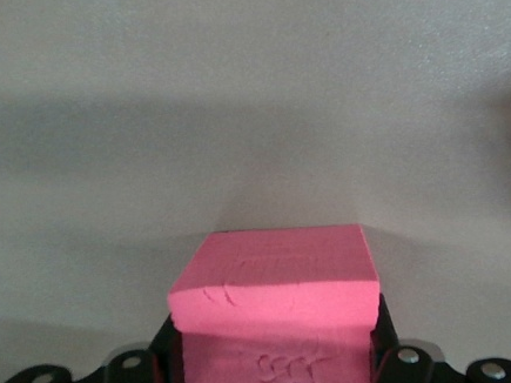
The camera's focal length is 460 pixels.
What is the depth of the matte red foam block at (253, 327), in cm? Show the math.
Physical size ≈ 5.6 cm
Endpoints: (176, 327), (372, 327)
Size in pixels = 372 - 176 = 196 px
Distance from the camera = focal length * physical size / size in pixels = 460 * 5.6 / 196 = 13.1 cm
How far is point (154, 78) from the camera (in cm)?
17.8
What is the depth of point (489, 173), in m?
0.180
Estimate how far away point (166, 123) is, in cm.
18.0
